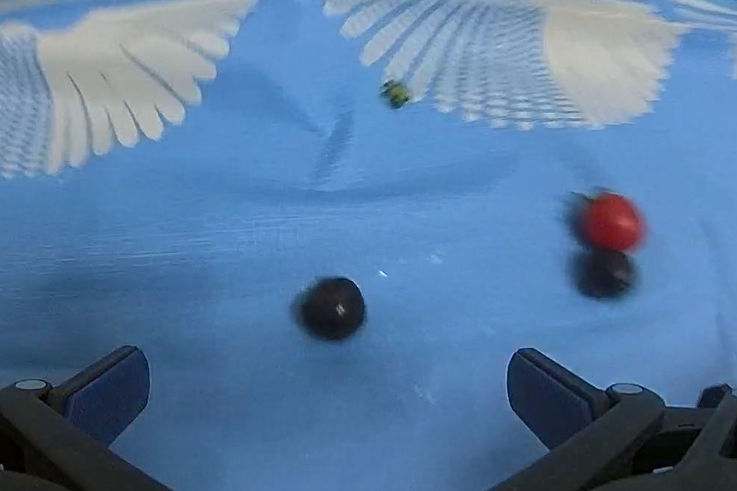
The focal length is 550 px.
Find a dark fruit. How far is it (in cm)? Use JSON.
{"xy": [332, 307], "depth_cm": 22.3}
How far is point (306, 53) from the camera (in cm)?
29.2
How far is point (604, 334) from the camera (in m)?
0.239
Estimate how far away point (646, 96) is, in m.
0.311
